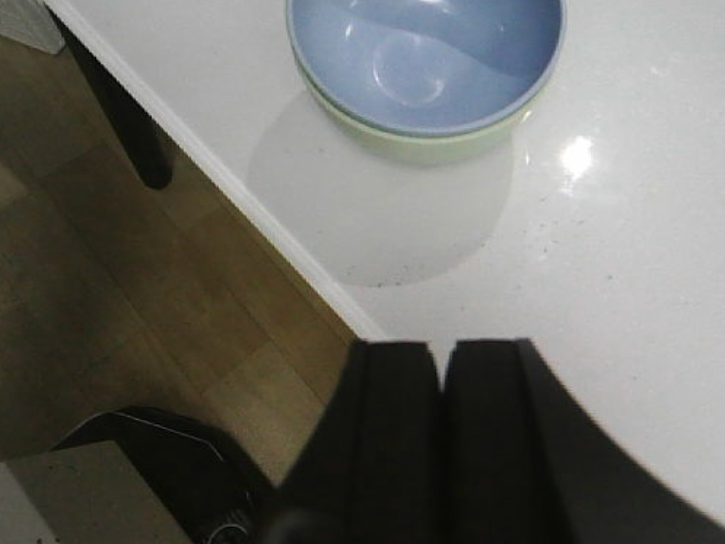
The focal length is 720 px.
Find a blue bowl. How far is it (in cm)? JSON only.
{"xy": [425, 5], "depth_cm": 40.7}
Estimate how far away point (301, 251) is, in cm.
36.7
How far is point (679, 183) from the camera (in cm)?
39.2
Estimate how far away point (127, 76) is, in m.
0.413
